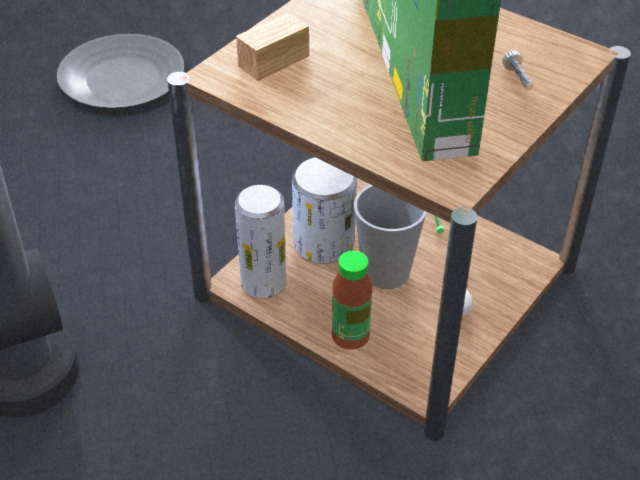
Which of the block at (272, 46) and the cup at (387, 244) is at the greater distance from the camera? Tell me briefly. The farther one is the cup.
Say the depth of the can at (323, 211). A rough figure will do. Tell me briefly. Roughly 115 centimetres from the viewpoint.
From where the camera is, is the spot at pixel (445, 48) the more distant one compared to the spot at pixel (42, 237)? No
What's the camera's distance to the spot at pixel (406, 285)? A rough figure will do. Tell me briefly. 119 centimetres from the camera.
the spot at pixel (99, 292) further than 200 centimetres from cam No
